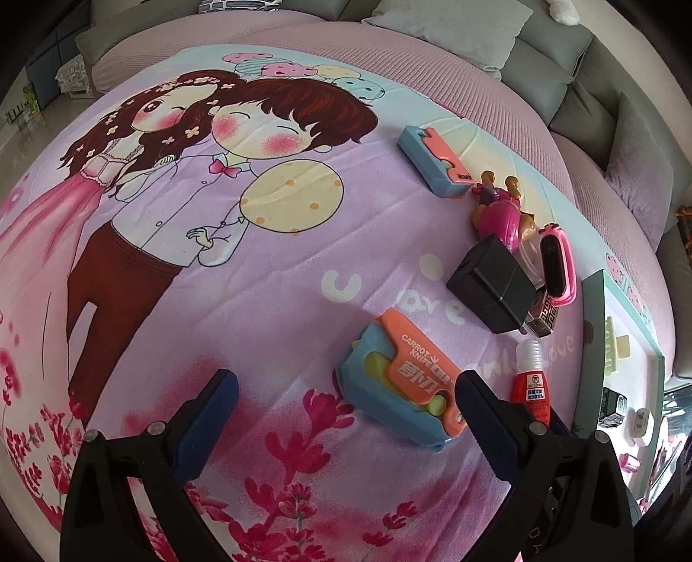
How far does the camera sit from the point at x=264, y=340?
The point at x=264, y=340 sits about 123 mm away.

Determine whether the point at x=523, y=156 or the point at x=139, y=313 is closer to the camera.
The closer one is the point at x=139, y=313.

I need to know: is the point at x=213, y=410 over 40 mm from the camera?
yes

Measure the point at x=344, y=123 to the point at x=387, y=511, straight line.
Best guess: 271 mm.

quick q: the point at x=530, y=426 farther from cam than the point at x=387, y=511?
no

What's the distance to the point at x=344, y=123 from the camera position?
Its depth is about 189 mm.

Please determine how far apart the point at x=523, y=156 and the point at x=139, y=313 are.
Around 474 mm, point to point.

